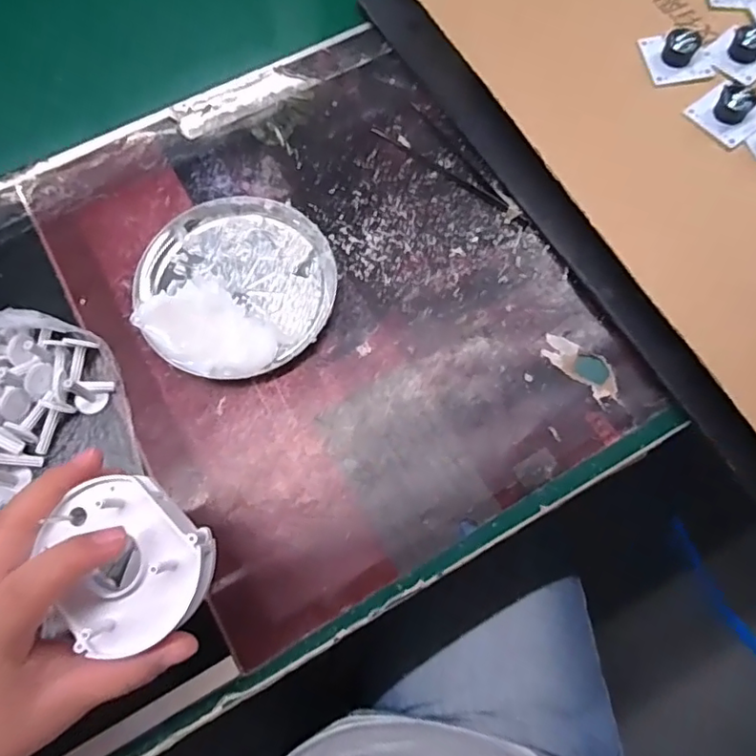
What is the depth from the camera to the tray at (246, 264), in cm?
36.2
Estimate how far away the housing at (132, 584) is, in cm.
23.2
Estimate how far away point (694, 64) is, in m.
0.379
